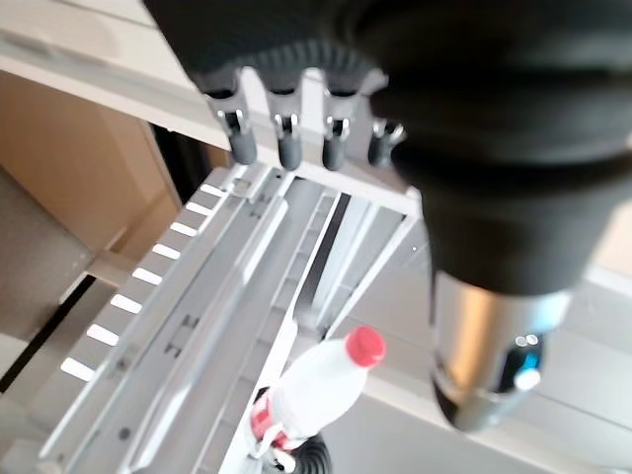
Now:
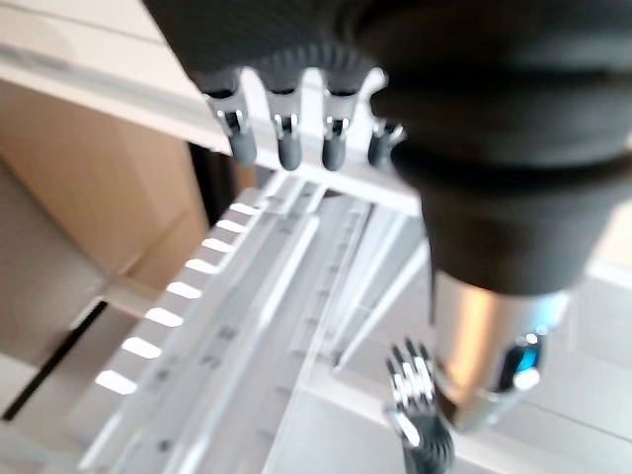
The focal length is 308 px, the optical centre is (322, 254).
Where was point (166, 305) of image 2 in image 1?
[128, 291]
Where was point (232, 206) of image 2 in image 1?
[201, 187]
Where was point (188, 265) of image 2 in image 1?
[154, 249]
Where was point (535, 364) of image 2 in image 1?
on the gripper
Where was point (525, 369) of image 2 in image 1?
on the gripper
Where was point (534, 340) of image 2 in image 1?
on the gripper
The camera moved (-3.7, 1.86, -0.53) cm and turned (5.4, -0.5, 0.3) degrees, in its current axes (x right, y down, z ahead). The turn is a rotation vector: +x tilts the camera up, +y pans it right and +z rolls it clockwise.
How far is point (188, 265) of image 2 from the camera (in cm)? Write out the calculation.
Same point in image 1: (154, 249)
Lens distortion: small
Without the rotation = (154, 249) rotated by (-5.4, 0.5, -0.3) degrees = (157, 279)
Disparity in x = 157 - 188 = -31 px
Pixels from centre = 157 - 322 = -165 px
Depth = (focal length · move right - pixels from centre · move ahead) / disparity = (308 · (-3.7) - (-165) · (-0.53)) / (-31) = (-1139.6 - 87.45) / (-31) = -1227.05 / (-31) = 39.6 cm
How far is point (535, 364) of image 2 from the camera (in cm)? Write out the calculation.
Same point in image 1: it moves with the camera, so can't triangulate
Depth ≈ 11.0 cm
